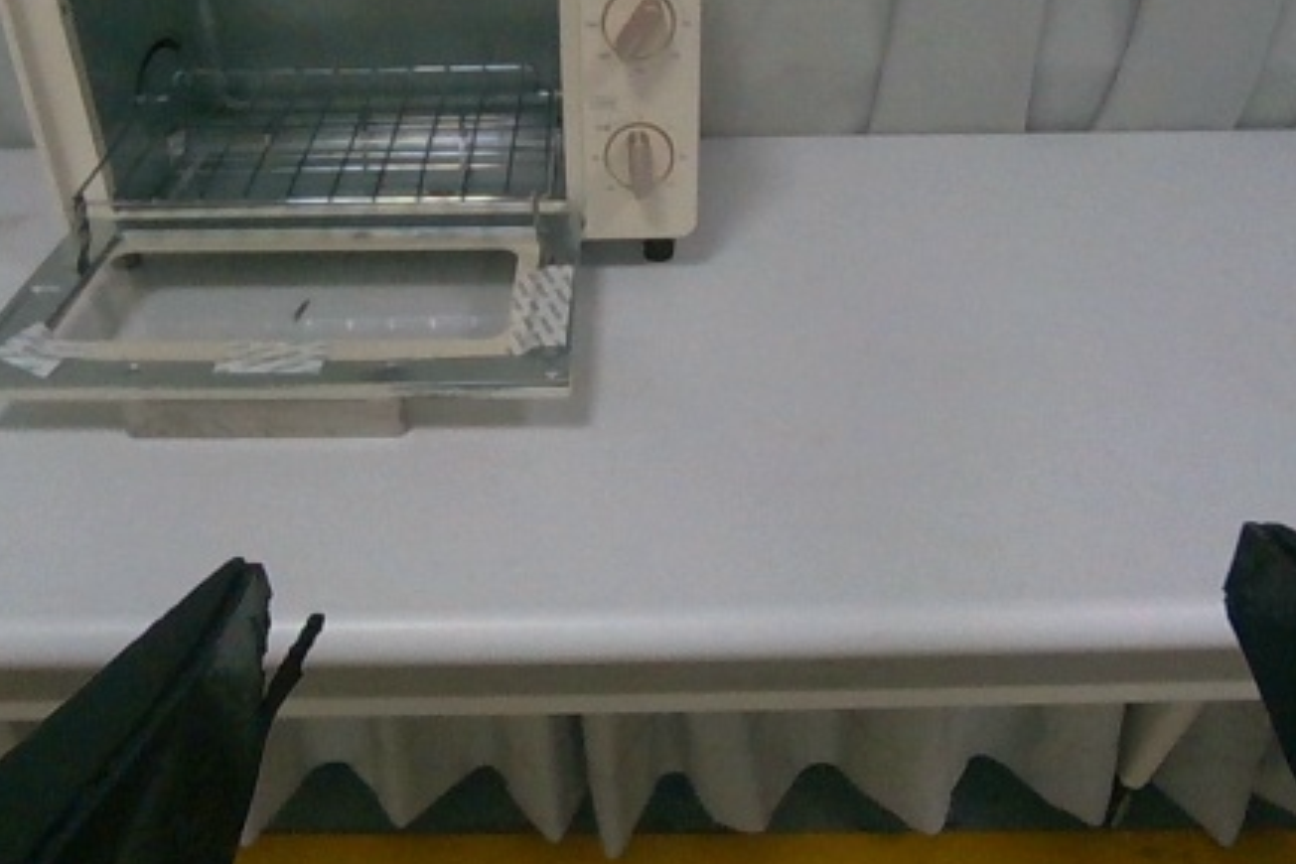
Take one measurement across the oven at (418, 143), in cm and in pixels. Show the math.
True size ≈ 35.5 cm
Edge pixels: (40, 143), (695, 143)
Size in pixels = 695 - 40 = 655 px
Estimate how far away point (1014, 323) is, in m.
0.643
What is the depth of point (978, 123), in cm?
80.3
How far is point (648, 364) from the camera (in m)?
0.601
